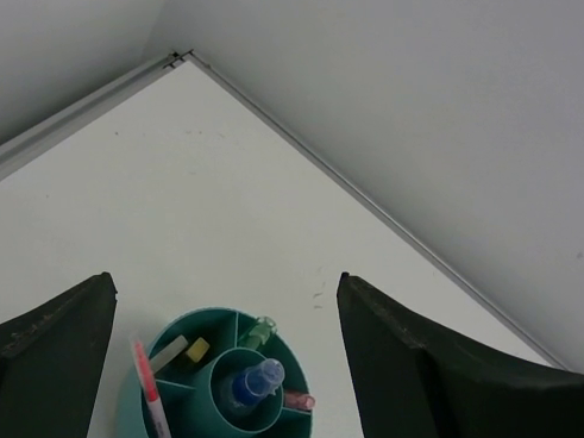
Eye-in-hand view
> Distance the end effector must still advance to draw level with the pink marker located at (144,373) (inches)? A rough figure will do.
2
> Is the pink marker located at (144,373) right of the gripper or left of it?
left
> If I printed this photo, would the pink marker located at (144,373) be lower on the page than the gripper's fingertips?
yes
